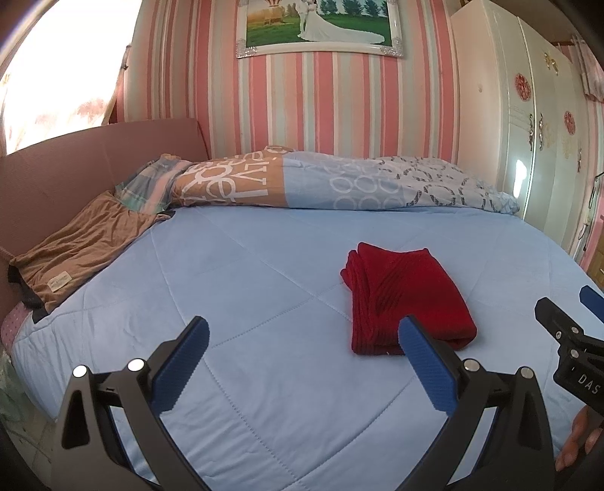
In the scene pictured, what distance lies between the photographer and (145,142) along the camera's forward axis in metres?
1.09

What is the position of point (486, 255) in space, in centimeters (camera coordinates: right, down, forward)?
(58.8, 2.2, 57.4)

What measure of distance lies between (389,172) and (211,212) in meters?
0.84

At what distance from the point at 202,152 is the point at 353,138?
1262 mm

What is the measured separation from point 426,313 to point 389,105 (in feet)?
5.81

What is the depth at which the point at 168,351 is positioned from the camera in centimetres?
7.5

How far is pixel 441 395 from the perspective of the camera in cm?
6.2

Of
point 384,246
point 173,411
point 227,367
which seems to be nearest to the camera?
point 173,411

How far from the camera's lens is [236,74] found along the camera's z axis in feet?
4.83

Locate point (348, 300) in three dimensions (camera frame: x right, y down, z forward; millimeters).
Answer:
(93, 104, 453)

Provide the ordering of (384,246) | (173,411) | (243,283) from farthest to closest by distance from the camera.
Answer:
(384,246) > (243,283) > (173,411)

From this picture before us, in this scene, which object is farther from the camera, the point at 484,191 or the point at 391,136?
the point at 391,136

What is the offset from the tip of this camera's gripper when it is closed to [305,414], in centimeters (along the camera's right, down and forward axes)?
(0.4, 17.9, 11.3)

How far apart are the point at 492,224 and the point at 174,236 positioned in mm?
1299

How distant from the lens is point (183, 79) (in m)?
1.42

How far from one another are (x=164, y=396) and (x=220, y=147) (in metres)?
2.07

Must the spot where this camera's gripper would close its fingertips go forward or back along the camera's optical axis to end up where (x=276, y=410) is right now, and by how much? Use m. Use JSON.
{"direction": "forward", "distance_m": 0.118}

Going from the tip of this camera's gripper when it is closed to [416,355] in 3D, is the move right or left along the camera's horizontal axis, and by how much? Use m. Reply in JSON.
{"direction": "right", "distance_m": 0.052}

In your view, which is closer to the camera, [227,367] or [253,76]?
[227,367]

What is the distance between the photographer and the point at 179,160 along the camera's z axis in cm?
120.5

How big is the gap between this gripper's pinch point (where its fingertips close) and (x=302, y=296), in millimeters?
340

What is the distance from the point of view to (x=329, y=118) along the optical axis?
5.326 ft

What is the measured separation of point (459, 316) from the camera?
0.32 meters

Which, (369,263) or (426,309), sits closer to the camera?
(426,309)

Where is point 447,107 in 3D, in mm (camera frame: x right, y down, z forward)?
(1233, -1198, 1416)

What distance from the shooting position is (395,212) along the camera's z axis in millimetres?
899

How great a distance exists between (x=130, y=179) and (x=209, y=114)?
1047mm
